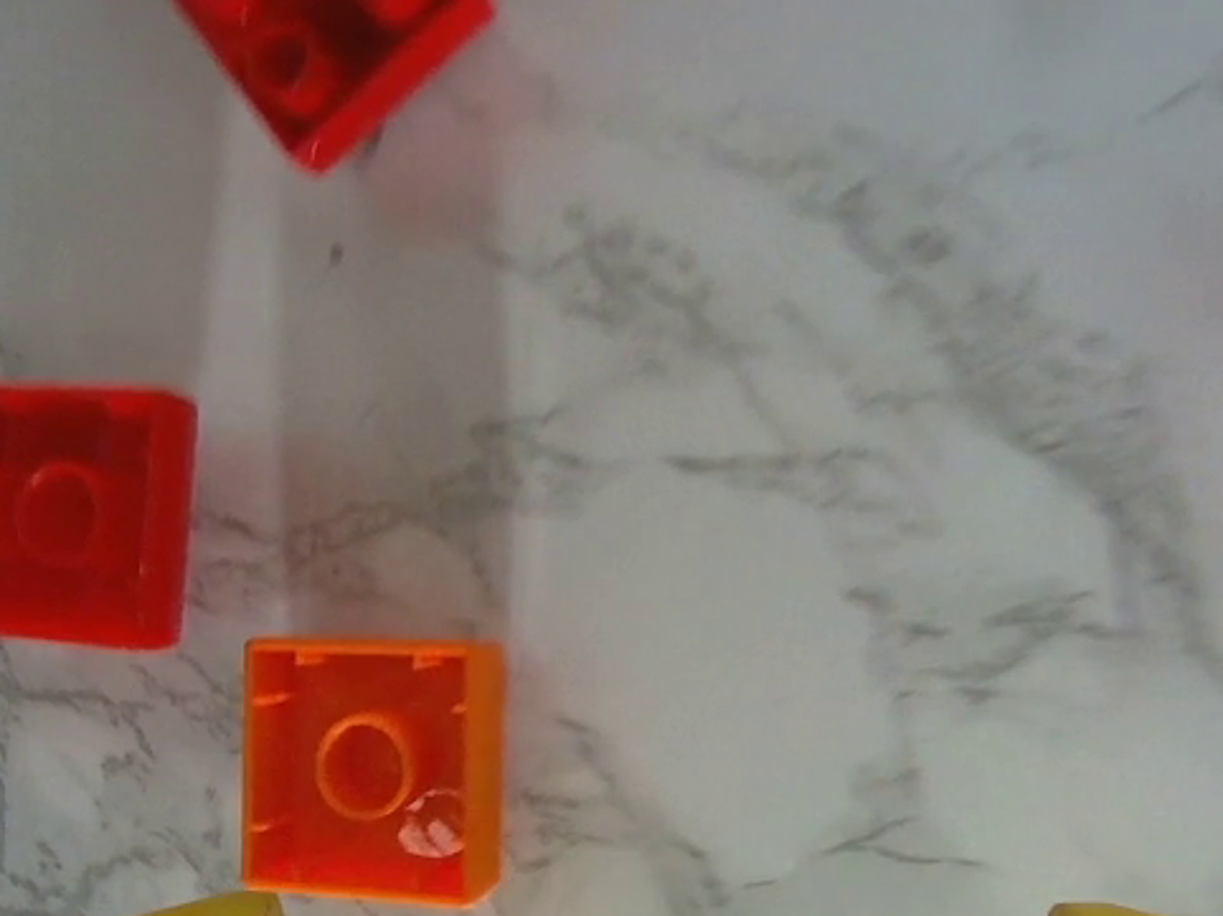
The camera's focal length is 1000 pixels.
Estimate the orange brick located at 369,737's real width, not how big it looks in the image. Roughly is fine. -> About 3 centimetres.
